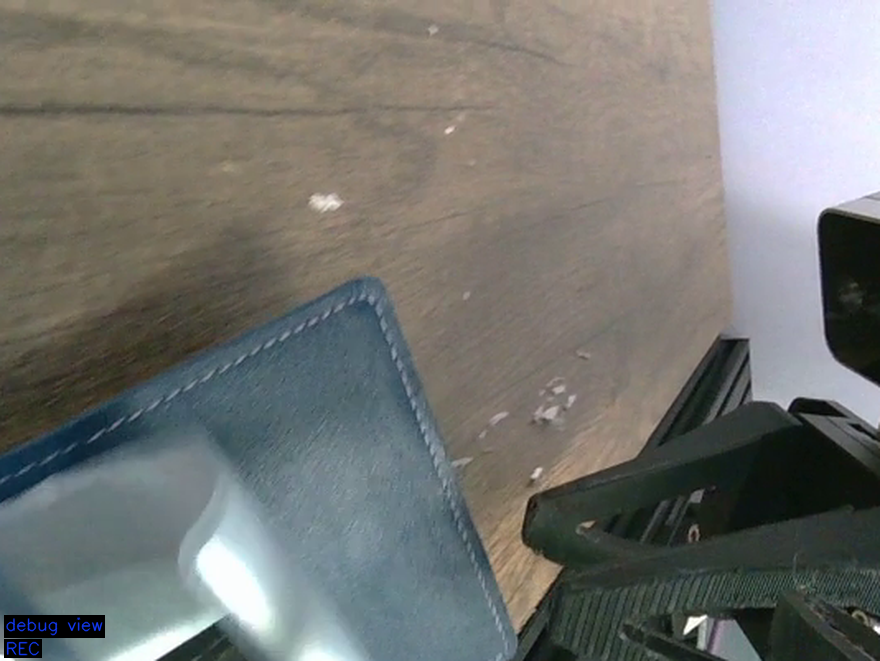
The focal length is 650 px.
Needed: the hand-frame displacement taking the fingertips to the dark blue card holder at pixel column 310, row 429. 0.040 metres to the left, then 0.018 metres up, then 0.031 metres forward
